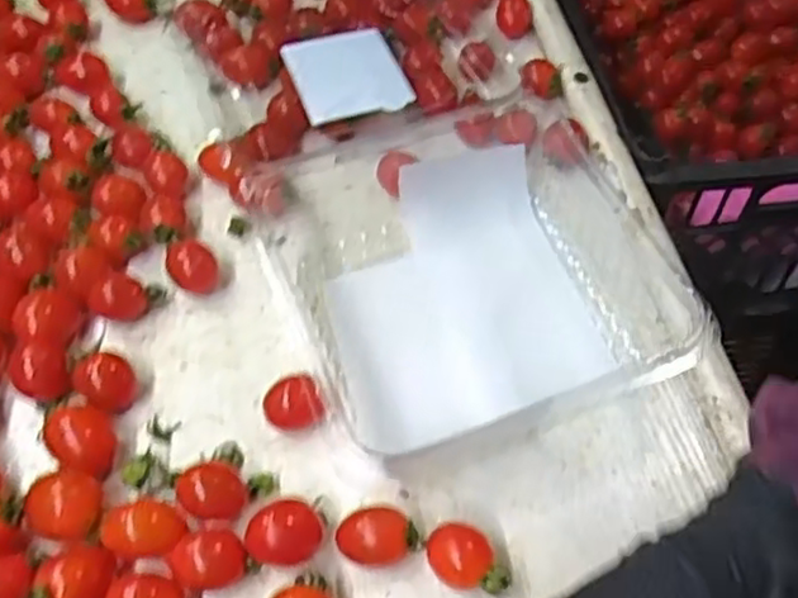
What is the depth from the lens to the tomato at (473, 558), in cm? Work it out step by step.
Opposite edges: (426, 558), (505, 558)
Actual span across the line of sight ≈ 3.2 cm
Span in pixels = 505 - 426 = 79 px
Focal length ≈ 850 px
Depth = focal length · actual span / span in pixels = 850 · 3.2 / 79 = 34.4 cm
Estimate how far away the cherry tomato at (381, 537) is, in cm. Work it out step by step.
Opposite edges: (334, 536), (418, 536)
Actual span across the line of sight ≈ 3.4 cm
Span in pixels = 418 - 334 = 84 px
Depth = focal length · actual span / span in pixels = 850 · 3.4 / 84 = 34.4 cm
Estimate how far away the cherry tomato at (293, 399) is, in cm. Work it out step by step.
Opposite edges: (262, 406), (324, 406)
Actual span across the line of sight ≈ 2.8 cm
Span in pixels = 324 - 262 = 62 px
Depth = focal length · actual span / span in pixels = 850 · 2.8 / 62 = 38.4 cm
